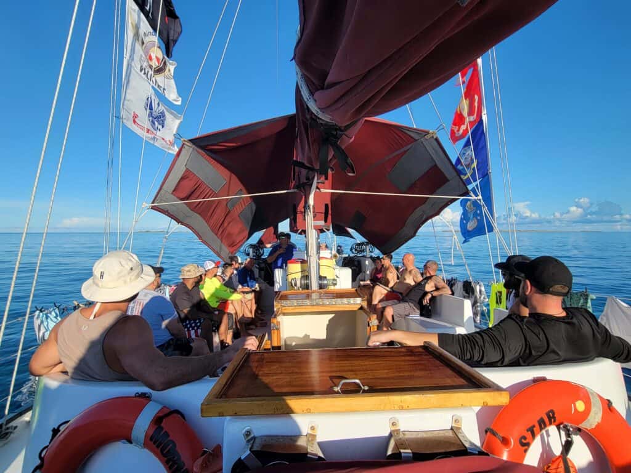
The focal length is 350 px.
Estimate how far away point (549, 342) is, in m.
1.37
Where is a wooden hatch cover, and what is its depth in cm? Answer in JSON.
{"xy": [347, 381], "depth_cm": 100.7}
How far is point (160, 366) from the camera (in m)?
1.28
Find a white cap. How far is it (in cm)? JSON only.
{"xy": [116, 278], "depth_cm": 141.3}
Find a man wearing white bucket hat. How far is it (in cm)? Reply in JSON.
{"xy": [119, 334], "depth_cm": 130.0}
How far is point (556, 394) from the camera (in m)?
1.20
